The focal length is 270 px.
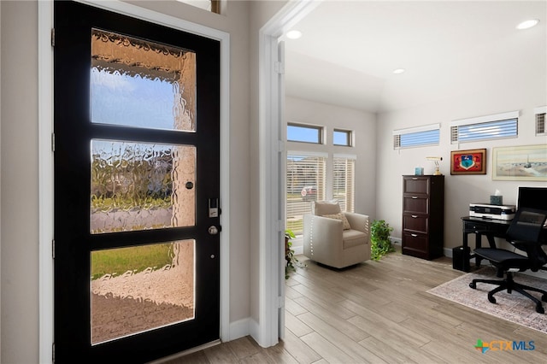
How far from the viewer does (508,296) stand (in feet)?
10.1

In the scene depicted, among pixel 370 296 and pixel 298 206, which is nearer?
pixel 370 296

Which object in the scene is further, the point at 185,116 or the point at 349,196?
the point at 349,196

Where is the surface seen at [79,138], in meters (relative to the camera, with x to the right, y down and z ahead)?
(-1.23, -0.27, 1.69)

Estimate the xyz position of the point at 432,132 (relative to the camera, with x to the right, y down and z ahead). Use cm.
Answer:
(293, -90, 490)

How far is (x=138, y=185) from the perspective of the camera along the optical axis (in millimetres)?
1892

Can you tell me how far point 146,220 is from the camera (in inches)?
75.5

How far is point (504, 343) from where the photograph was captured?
222cm

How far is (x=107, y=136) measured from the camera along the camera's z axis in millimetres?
1762

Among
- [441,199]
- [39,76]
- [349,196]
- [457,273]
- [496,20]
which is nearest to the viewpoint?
[39,76]

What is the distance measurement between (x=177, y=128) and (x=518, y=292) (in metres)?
4.09

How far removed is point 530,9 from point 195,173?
384 centimetres

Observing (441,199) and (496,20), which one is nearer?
(496,20)

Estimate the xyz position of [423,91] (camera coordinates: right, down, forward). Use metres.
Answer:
(2.66, -1.62, 4.74)

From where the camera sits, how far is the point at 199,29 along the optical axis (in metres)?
2.04

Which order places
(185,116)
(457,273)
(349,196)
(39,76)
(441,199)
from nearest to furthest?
(39,76)
(185,116)
(457,273)
(441,199)
(349,196)

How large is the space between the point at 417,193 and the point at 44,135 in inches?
194

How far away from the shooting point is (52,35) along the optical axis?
161 centimetres

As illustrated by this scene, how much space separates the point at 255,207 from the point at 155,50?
1390 millimetres

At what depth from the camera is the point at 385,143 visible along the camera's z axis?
5.69m

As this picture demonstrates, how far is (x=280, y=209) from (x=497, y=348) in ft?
6.80

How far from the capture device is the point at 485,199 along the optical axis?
13.9 feet

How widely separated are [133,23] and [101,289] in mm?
1822
